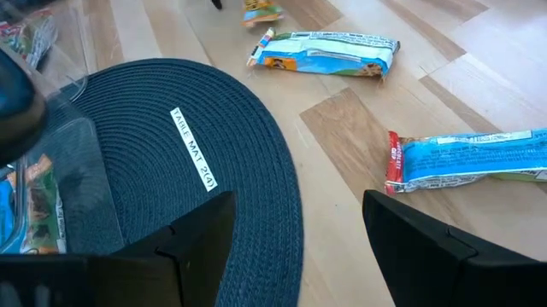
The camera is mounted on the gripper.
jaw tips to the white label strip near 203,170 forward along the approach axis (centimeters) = 10.3
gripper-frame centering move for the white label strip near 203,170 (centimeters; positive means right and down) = [-6.7, 3.0]
